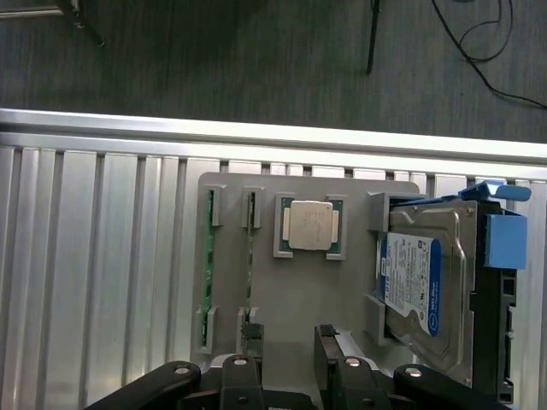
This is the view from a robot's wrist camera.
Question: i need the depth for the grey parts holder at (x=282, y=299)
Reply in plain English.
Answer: The grey parts holder at (x=282, y=299) sits 31.0 cm from the camera.

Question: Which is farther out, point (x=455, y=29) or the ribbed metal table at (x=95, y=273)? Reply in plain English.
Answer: In terms of distance to the camera, between point (x=455, y=29) and the ribbed metal table at (x=95, y=273) the larger belongs to point (x=455, y=29).

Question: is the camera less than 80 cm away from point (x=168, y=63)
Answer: No

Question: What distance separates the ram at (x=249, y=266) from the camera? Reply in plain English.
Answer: The distance between the camera and the ram at (x=249, y=266) comes out to 30.9 cm.

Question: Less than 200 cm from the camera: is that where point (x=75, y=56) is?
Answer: Yes

